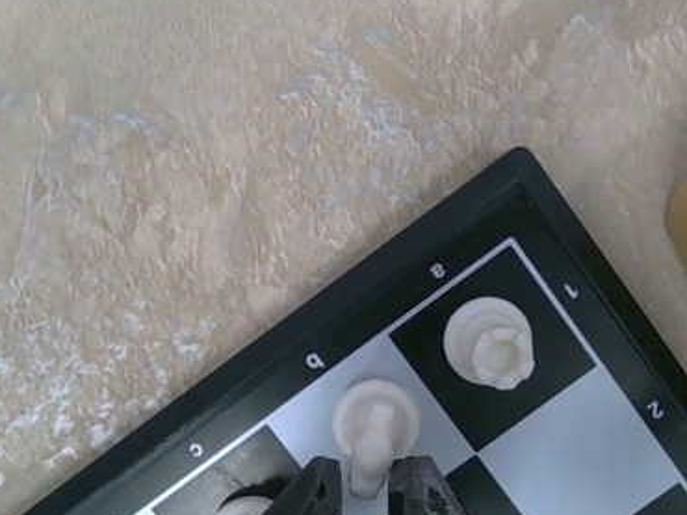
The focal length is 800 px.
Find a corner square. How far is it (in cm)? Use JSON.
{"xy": [485, 409], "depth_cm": 16.9}
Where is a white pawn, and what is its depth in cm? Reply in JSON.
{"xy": [375, 422], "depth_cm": 16.5}
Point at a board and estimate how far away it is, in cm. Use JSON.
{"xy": [595, 469], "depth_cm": 17.1}
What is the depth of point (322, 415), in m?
0.168
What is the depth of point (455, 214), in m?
0.164
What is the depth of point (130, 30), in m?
0.174
